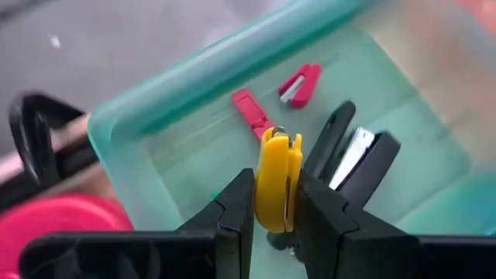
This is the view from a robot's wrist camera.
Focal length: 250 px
<question>Would it be false to say the black stapler at (x=353, y=151) is to the left of the small yellow stapler at (x=278, y=180) from the camera's view?
A: no B: yes</question>
<answer>B</answer>
<question>If the black stapler at (x=353, y=151) and the small yellow stapler at (x=278, y=180) were swept rightward together in the camera's view, which of the black stapler at (x=353, y=151) or the small yellow stapler at (x=278, y=180) would be at the back, liable to be bumped from behind?
A: the small yellow stapler B: the black stapler</question>
<answer>A</answer>
<question>If a depth map placed the black stapler at (x=353, y=151) at the distance where the small yellow stapler at (x=278, y=180) really is, would the mapped distance for the black stapler at (x=353, y=151) be too low or too high?
A: too high B: too low</question>
<answer>B</answer>
